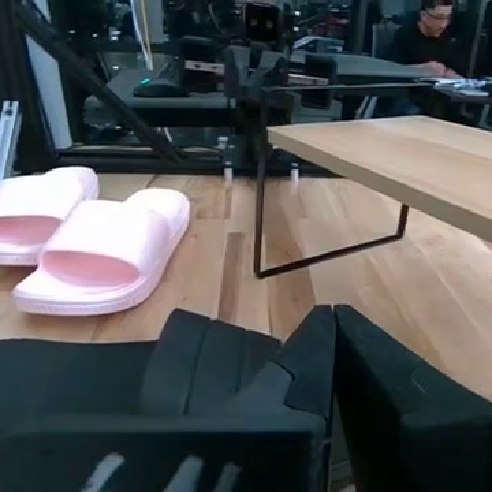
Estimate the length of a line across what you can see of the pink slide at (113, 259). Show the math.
True size ≈ 10.0 cm
Endpoints: (62, 224), (153, 287)
Apparent size = √((153 − 62)² + (287 − 224)²) = 111 px
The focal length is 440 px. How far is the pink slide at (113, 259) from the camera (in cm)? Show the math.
Distance from the camera = focal length × true size ÷ apparent size = 440 × 10.0 ÷ 111 = 39.6 cm
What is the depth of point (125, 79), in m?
1.24
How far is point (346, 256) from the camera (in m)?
0.49
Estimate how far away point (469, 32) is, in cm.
318.5
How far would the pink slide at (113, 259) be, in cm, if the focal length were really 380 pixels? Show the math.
Distance from the camera = focal length × true size ÷ apparent size = 380 × 10.0 ÷ 111 = 34.2 cm
